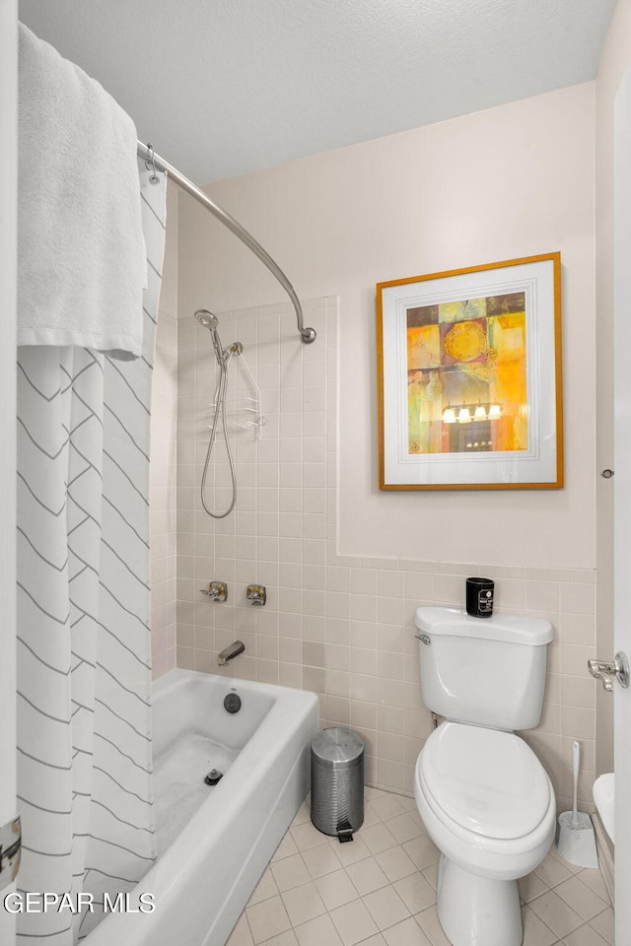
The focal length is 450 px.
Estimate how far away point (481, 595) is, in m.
1.56
